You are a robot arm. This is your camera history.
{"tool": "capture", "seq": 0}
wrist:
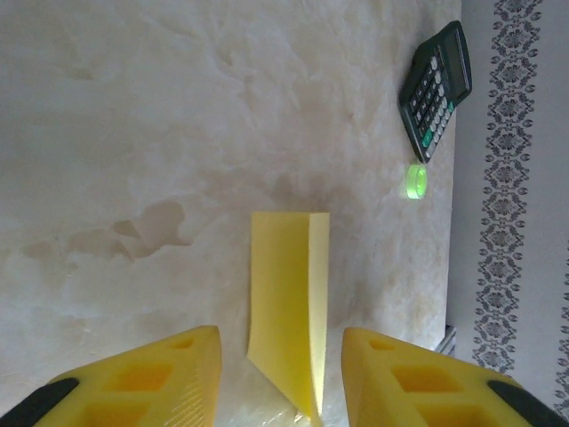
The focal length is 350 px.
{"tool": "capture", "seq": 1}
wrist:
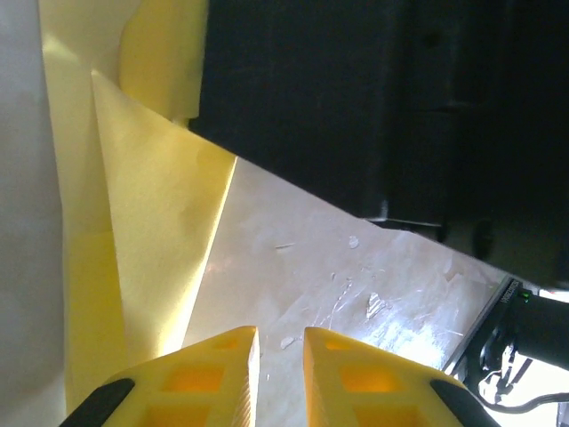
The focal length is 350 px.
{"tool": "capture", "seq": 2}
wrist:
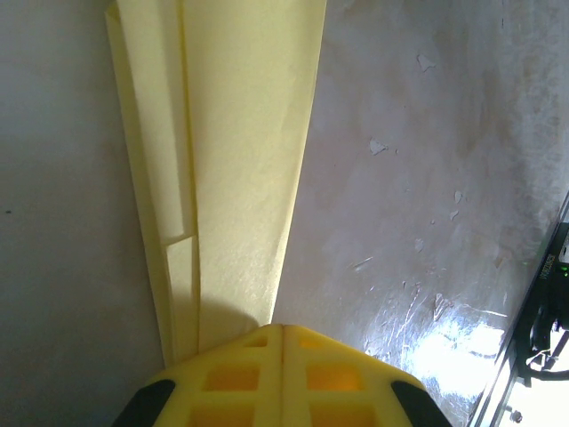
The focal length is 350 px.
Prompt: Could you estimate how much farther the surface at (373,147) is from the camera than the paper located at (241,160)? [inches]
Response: The surface at (373,147) is more remote from the camera than the paper located at (241,160) by 1.8 in.

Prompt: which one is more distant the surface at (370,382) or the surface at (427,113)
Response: Checking the surface at (370,382) against the surface at (427,113), the farther from the camera turns out to be the surface at (427,113).

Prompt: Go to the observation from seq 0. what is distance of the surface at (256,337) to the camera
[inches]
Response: The depth of the surface at (256,337) is 9.4 in.

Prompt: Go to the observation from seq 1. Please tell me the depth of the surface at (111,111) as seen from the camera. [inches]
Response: The picture puts the surface at (111,111) at a depth of 3.5 in.

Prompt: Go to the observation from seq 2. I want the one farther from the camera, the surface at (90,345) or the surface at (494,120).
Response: Measured from the camera, the farther of the surface at (90,345) and the surface at (494,120) is the surface at (494,120).

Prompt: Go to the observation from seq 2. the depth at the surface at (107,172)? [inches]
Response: Along the camera's viewing axis, the surface at (107,172) is 2.5 in out.

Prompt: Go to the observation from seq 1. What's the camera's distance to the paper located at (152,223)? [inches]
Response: The distance from the camera to the paper located at (152,223) is 3.9 in.

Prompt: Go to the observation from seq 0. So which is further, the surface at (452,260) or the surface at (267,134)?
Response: For the surface at (452,260) versus the surface at (267,134), the deeper object is the surface at (452,260).

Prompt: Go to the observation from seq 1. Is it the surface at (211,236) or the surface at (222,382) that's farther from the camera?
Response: Looking at the surface at (211,236) and the surface at (222,382), the one further back is the surface at (211,236).

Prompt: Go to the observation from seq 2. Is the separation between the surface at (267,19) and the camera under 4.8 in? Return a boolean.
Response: True

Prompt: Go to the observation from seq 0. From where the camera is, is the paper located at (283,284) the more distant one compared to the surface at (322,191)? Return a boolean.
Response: False

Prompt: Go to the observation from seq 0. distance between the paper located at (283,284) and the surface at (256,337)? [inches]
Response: The 3D distance between the paper located at (283,284) and the surface at (256,337) comes to 1.9 in.

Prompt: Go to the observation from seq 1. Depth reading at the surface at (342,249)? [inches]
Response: From where the picture was taken, the surface at (342,249) is about 6.3 in away.

